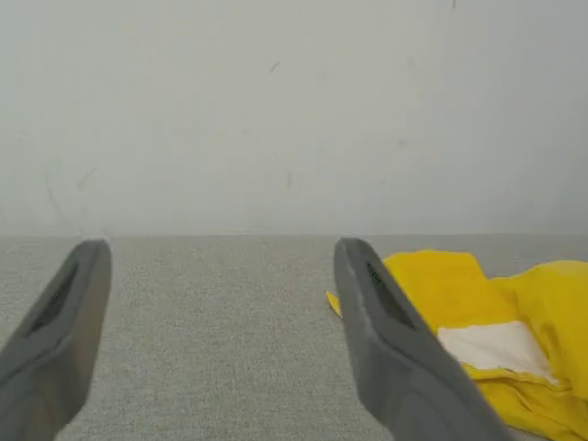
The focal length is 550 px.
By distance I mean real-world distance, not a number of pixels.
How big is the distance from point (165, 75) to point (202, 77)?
0.04m

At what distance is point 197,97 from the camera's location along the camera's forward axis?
0.56m

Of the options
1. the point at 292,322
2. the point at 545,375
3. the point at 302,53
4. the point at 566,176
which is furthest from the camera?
the point at 566,176

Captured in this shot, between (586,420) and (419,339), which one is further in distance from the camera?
(586,420)

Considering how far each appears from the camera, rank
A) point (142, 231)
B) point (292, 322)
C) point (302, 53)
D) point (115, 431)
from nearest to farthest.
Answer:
point (115, 431) < point (292, 322) < point (302, 53) < point (142, 231)

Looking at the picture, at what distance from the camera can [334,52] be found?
570 millimetres

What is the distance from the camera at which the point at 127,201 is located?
608 millimetres

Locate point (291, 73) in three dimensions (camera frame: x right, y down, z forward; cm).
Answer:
(-0.4, -15.2, 57.2)

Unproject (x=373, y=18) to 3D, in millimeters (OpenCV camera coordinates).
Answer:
(79, -204, 559)

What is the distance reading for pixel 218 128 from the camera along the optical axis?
587 mm

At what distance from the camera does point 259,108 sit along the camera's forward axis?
58.4 centimetres

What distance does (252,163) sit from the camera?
615 millimetres

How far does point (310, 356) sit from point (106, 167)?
0.35 meters

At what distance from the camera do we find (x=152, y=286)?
0.39 m

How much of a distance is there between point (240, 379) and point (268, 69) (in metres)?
0.35

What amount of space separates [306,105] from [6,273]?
1.114 ft

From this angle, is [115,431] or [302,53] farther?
[302,53]

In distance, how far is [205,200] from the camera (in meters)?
0.62

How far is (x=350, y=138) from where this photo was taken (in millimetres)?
622

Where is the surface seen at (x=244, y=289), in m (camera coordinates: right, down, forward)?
(-0.036, 0.048, 0.396)

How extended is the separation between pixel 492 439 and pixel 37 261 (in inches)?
16.22

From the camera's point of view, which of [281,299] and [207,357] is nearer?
[207,357]

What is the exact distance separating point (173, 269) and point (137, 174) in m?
0.21
